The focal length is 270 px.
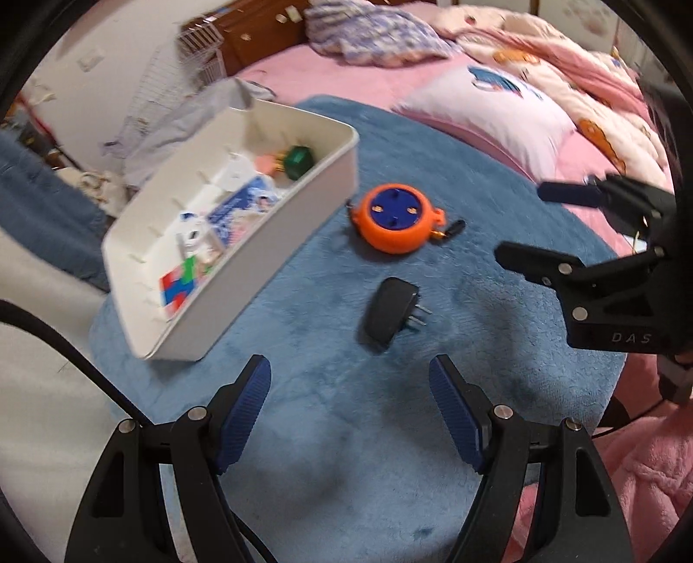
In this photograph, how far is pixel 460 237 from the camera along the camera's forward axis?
0.26 meters

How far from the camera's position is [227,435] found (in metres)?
0.07

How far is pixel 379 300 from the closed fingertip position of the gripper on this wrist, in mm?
108

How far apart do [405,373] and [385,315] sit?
57 mm

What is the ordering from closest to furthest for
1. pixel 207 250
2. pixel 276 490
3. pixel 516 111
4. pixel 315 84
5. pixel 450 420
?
pixel 450 420, pixel 276 490, pixel 207 250, pixel 516 111, pixel 315 84

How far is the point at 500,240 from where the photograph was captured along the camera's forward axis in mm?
253

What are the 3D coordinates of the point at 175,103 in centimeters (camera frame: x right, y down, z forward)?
(-70.5, -76.3, 71.5)

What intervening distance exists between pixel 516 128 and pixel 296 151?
0.42m

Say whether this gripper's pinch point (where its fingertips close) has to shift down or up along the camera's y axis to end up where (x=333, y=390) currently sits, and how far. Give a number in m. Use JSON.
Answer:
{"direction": "down", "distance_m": 0.058}

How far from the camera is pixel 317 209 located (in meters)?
0.27

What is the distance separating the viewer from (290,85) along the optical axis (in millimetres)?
648

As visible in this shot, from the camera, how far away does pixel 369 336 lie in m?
0.23

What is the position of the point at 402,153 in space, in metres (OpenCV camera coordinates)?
(0.073, -0.180, 0.316)

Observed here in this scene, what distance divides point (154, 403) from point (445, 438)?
0.34 metres

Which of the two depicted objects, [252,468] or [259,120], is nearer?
[252,468]

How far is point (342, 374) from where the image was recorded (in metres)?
0.23

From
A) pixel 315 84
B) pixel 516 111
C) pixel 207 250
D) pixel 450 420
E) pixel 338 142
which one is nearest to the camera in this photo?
pixel 450 420

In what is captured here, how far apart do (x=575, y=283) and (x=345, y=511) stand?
25.8 cm

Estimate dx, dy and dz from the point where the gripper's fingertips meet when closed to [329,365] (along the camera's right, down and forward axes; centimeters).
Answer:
(-1.6, 3.6, 11.0)

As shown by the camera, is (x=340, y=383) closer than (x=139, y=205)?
Yes

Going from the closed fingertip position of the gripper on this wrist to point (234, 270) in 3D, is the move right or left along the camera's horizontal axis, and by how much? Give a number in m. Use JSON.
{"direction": "left", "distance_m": 0.102}

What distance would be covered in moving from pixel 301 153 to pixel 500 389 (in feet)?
1.12

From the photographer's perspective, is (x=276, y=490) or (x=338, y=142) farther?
(x=338, y=142)

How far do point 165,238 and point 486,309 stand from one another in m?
0.45

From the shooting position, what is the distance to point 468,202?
0.901 feet

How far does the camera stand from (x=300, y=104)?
1.327 feet

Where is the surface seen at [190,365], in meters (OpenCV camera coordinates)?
(-0.183, 0.089, 0.263)
